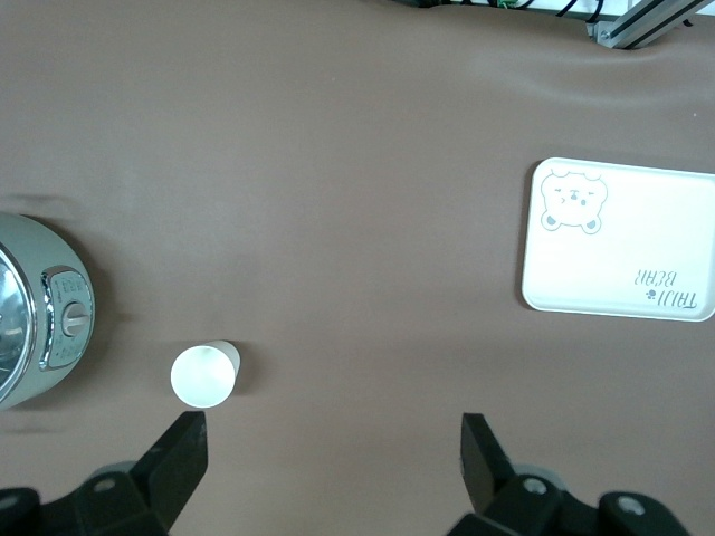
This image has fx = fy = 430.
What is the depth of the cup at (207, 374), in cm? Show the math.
True span ≈ 8.1 cm
Opposite edges: (171, 374), (236, 374)
Span in pixels = 236 - 171 = 65 px
Depth = focal length * true span / span in pixels = 430 * 8.1 / 65 = 53.6 cm
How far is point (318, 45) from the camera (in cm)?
59.6
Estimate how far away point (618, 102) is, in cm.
63.3
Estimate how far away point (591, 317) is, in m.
0.645
